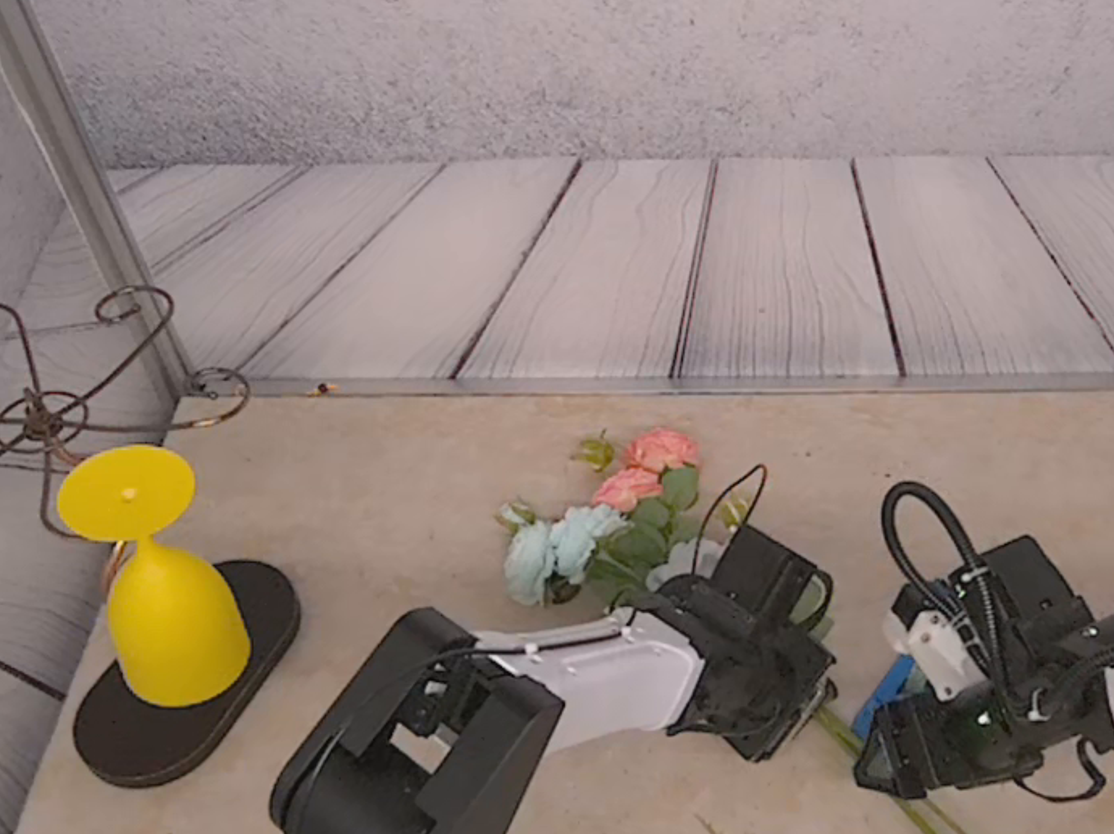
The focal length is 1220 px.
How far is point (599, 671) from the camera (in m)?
0.643
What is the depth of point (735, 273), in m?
1.177
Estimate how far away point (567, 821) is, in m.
0.940
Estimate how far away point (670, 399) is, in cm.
126.2
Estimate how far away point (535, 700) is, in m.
0.561
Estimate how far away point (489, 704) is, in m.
0.553
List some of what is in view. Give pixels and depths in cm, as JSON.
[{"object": "wrought iron scroll stand", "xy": [33, 418], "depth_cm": 76.7}, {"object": "yellow plastic goblet", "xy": [170, 621], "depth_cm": 76.8}]
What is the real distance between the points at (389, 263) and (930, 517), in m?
0.630
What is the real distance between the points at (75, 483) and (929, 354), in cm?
81.9
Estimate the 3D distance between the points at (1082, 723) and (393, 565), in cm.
63.8
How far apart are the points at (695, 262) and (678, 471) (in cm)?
21.3
